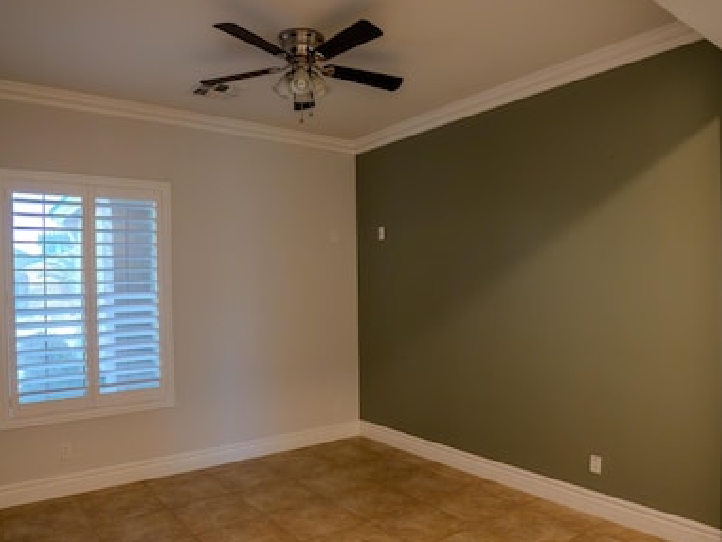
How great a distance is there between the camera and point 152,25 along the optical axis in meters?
2.78

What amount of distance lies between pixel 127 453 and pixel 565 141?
12.5 ft

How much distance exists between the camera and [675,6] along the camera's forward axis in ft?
6.94

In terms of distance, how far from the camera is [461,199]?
4123 millimetres

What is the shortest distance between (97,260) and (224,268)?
97cm

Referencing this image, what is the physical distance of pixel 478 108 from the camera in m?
3.99

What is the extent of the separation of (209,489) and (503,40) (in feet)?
11.6

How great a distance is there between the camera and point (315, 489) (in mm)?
3699

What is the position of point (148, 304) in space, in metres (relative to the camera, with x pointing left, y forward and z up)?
(1.61, 3.95, -0.26)

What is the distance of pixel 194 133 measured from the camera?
13.8ft

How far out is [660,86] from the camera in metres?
2.99

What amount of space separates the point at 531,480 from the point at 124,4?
12.2 ft

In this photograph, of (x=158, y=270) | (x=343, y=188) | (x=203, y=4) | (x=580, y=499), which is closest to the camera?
(x=203, y=4)

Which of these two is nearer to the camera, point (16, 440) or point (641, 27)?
point (641, 27)

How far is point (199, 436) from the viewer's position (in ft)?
13.6

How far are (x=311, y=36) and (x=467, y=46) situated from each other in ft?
3.10

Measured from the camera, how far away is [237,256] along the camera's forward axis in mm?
4428

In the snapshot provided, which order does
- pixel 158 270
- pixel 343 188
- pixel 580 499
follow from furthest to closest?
pixel 343 188 → pixel 158 270 → pixel 580 499

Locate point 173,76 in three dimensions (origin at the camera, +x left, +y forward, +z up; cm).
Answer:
(122, 344, 125)

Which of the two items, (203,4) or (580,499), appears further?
(580,499)

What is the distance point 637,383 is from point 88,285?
12.0 ft

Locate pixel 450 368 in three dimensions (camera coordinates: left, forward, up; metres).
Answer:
(-0.71, 4.19, -0.79)

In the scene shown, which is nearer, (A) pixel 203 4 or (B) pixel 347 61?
(A) pixel 203 4
